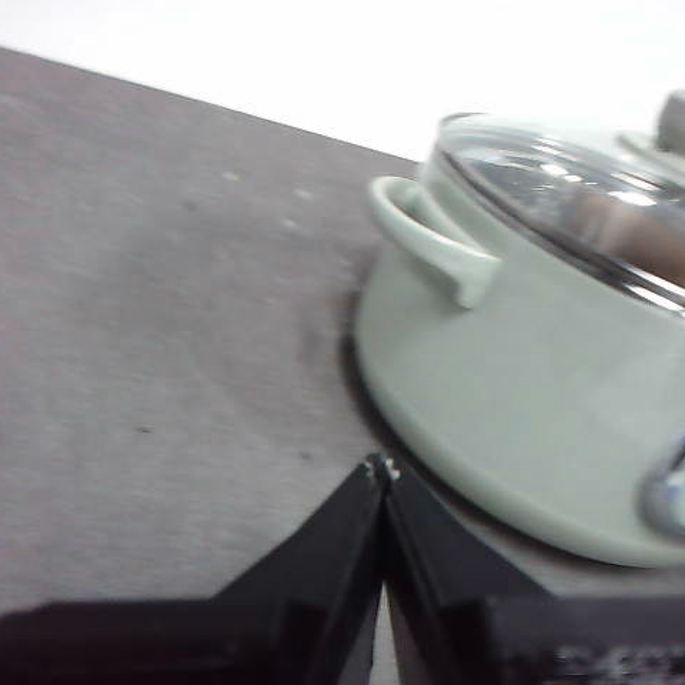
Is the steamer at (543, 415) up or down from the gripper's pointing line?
down

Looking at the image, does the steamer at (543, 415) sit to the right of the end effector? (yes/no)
yes

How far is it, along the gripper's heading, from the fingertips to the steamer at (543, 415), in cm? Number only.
11.7

